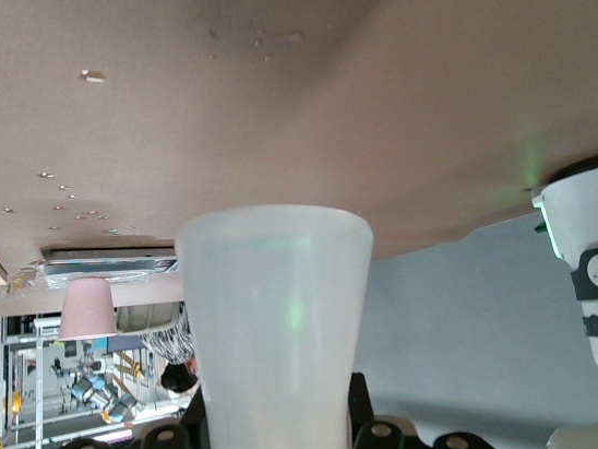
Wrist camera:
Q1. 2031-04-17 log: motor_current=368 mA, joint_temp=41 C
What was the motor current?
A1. 368 mA

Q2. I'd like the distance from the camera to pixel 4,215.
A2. Roughly 0.425 metres.

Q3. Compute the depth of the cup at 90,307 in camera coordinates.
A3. Roughly 0.597 metres.

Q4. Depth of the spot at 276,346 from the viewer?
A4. Roughly 0.119 metres.

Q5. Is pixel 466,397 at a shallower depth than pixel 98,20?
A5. No.

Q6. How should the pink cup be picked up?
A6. Grip its sides gently, without squeezing hard.

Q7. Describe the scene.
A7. The view looks upside down, with a brownish tabletop dotted with clear droplets across the top. A translucent whitish cup fills the middle, and a pink cup and a shiny silvery object are to the left. A white robot arm part with a glowing green light is on the right, and a cluttered room shows in the background.

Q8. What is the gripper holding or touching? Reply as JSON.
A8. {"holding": "translucent white cup"}

